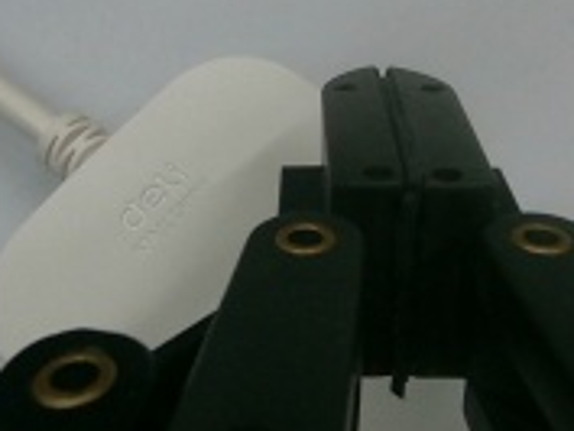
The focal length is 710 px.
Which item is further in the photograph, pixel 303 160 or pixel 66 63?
pixel 66 63

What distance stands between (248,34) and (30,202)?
0.206 feet

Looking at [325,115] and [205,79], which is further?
[205,79]

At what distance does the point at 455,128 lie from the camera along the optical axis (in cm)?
9.2

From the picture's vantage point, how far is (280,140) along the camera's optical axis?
123 mm

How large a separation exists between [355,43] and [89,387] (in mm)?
121

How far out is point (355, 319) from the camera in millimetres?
64

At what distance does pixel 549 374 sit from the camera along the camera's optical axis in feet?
0.200

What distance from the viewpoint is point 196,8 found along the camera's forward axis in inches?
6.83

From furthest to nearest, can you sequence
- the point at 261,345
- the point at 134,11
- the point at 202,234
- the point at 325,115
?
the point at 134,11 > the point at 202,234 > the point at 325,115 > the point at 261,345

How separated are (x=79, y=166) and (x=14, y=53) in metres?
0.064

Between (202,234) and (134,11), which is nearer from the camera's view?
(202,234)

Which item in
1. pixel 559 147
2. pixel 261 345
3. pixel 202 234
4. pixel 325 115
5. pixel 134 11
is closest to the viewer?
pixel 261 345

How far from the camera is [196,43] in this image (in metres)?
0.169

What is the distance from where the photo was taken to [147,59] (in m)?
0.168

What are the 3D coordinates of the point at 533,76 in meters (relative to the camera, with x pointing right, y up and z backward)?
(0.058, 0.033, -0.159)

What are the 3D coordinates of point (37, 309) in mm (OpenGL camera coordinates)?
(-39, -15, -115)

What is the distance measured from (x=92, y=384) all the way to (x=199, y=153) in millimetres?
64

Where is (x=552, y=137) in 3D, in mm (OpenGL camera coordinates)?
(59, 17, -153)

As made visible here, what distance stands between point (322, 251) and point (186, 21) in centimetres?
11.5

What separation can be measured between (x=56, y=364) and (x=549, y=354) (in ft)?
0.142

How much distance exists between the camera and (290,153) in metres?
0.122

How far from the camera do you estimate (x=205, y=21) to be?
17.2cm
